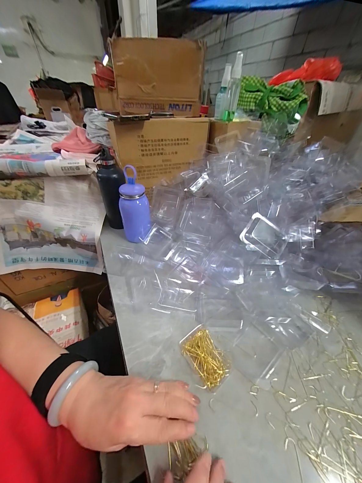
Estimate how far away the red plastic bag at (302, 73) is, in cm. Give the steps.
Opposite edges: (272, 77), (340, 71)
Physical size ≈ 22.2 cm
Size in the image = √((340 - 272)² + (77 - 71)²) = 68 px
Focal length ≈ 170 px
Distance = focal length × physical size / size in the image = 170 × 22.2 / 68 = 55.5 cm
